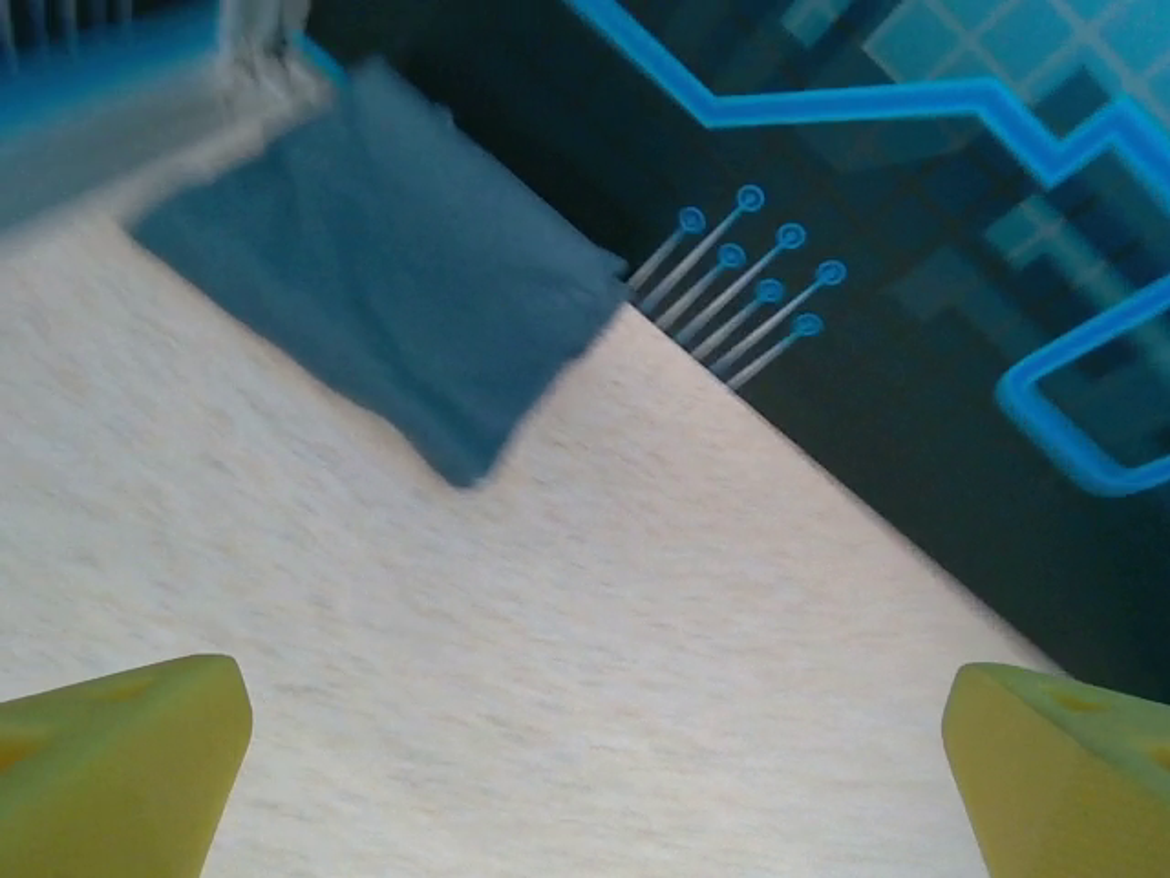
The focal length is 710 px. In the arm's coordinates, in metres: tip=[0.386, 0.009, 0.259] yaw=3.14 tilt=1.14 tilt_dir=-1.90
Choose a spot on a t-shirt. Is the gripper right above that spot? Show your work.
T-shirt: pixel (393, 275)
Where the gripper would land: (219, 814)
Error right in the image ≈ 0.016 m
Error up in the image ≈ 0.271 m
Image right, in the arm's axes = (cos(yaw), sin(yaw)) = (cos(3.14), sin(3.14)) = (-1.000, 0.002)
Image up, in the arm's axes = (-sin(yaw), cos(yaw)) = (-0.002, -1.000)
Move = error right · image right + error up · image up = 0.016 · (-1.000, 0.002) + 0.271 · (-0.002, -1.000) = (-0.017, -0.271) m
New position = tip + move = (0.386, 0.009) + (-0.017, -0.271) = (0.369, -0.262) m
Distance to move = √((-0.017)² + (-0.271)²) = 0.272 m
Lined up (within 0.02 m)? 0.272 ≥ 0.02, so no
